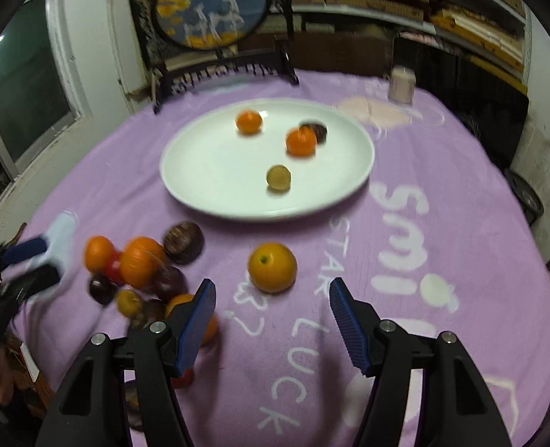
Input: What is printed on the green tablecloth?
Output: The tablecloth is purple, with pale lettering.
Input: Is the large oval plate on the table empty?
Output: No, it holds several small round fruits.
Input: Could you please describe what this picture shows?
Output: A gripper with blue-tipped black fingers is positioned over a table with a purple cloth, on which there are small round fruits, some of them on a white oval plate, with a decorative plate on a dark stand behind.
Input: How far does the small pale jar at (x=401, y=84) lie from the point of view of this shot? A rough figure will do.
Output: 0.38 m
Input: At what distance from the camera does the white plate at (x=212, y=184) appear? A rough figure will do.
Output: 0.24 m
